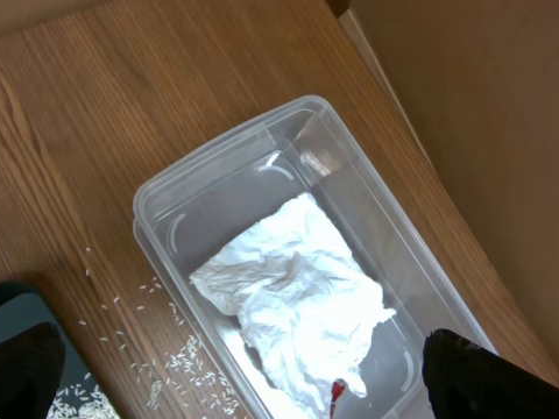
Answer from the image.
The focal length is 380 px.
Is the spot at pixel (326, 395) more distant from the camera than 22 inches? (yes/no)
no

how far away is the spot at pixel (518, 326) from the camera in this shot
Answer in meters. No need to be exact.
That's 0.47 meters.

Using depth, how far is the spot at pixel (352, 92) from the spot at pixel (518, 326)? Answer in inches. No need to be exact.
They're about 14 inches apart.

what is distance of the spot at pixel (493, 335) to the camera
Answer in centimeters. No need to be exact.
Somewhere near 46 centimeters.

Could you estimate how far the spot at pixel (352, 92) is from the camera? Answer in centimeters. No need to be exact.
Maybe 47 centimeters.

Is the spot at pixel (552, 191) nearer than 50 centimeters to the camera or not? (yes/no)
yes

